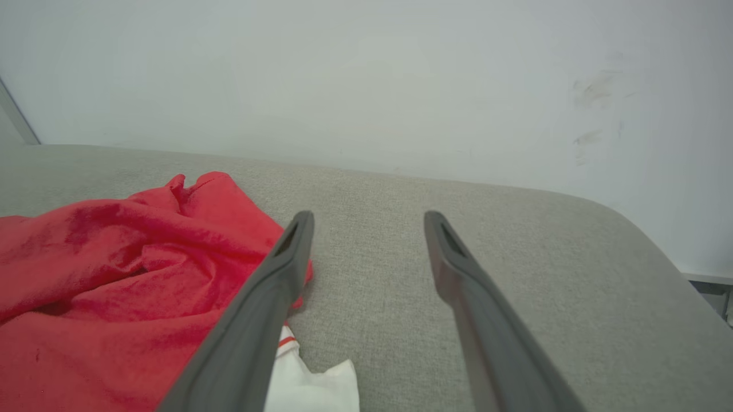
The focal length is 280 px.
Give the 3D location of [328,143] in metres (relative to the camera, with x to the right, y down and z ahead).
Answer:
(-0.078, -0.132, 0.617)

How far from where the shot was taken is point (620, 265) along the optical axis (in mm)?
279

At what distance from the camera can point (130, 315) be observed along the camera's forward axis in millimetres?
198

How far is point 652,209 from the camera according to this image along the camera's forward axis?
563 mm

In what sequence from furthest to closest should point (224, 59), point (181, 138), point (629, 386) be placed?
point (181, 138), point (224, 59), point (629, 386)

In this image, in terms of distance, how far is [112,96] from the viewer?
25.63 inches

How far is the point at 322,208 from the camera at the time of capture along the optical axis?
328mm

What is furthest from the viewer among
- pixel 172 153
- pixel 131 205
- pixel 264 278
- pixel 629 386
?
pixel 172 153

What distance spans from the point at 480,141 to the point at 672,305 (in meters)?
0.39

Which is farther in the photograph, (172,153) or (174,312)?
(172,153)

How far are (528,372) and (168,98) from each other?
0.80 m

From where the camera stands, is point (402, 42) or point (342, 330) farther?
point (402, 42)

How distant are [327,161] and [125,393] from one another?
0.53m

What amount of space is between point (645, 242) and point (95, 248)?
55.7 centimetres

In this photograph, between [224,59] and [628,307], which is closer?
[628,307]

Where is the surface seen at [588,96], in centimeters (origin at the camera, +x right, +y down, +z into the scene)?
(39.3, -18.7, 47.4)

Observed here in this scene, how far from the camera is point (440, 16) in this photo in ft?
1.48

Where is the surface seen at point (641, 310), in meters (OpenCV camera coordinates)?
(0.246, 0.095, 0.235)

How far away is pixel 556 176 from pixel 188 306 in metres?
0.65

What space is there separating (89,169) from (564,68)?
77.2 cm

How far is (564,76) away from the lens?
0.47 meters

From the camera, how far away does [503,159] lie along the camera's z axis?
0.57 metres

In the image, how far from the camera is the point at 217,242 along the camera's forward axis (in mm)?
233
